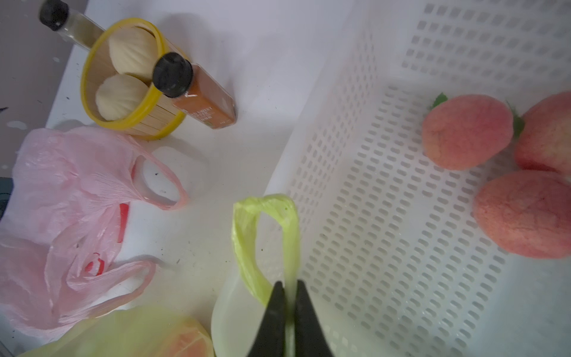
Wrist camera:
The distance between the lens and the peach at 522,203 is 15.6 cm.
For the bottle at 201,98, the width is 5.2 cm.
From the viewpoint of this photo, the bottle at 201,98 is 23.3 cm away.
